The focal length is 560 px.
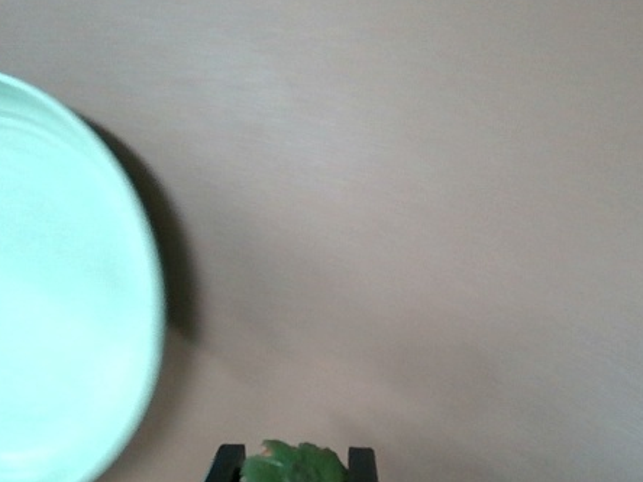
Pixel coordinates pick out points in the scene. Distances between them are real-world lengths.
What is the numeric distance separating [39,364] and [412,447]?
17.4cm

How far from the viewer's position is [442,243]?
0.232 m

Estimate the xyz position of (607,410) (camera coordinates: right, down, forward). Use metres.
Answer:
(0.116, 0.069, 0.220)

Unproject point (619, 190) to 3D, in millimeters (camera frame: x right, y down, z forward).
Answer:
(118, -20, 221)

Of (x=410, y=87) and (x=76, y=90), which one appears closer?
(x=410, y=87)

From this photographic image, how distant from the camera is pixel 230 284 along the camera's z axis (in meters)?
0.248

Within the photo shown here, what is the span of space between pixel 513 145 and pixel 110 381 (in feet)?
0.652

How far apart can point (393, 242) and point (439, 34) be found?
8.6 cm

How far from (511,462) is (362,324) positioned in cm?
8.5

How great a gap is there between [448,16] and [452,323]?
12.5 centimetres

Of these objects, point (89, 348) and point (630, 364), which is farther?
point (89, 348)

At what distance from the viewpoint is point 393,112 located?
0.237 m

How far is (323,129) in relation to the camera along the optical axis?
9.51 inches

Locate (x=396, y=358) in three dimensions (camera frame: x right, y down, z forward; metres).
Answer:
(0.032, 0.050, 0.235)

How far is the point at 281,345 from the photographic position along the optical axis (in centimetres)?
24.4

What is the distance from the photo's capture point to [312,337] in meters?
0.242

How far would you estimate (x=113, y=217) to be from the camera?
0.811ft

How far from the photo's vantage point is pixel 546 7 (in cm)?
22.6

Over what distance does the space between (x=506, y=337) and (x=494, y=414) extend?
33 mm

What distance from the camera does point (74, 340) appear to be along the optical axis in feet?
0.834

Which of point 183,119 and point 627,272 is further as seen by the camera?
point 183,119
